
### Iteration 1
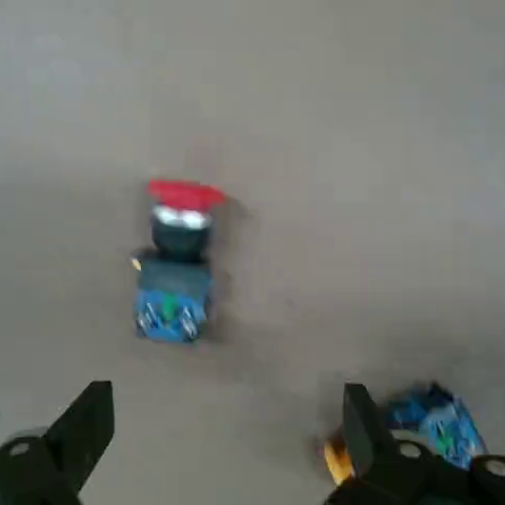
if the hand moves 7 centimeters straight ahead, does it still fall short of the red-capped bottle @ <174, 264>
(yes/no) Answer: no
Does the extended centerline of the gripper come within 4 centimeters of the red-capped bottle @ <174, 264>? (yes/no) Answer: no

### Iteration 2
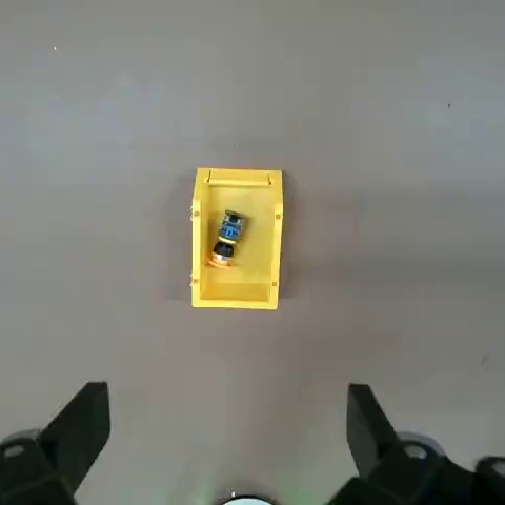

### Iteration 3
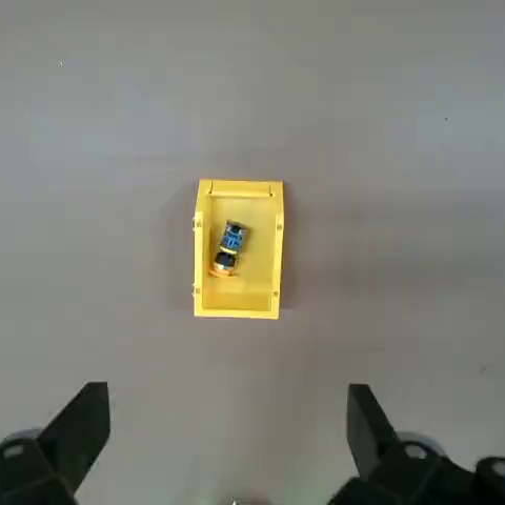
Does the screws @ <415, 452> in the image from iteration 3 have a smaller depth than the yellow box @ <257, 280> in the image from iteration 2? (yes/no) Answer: yes
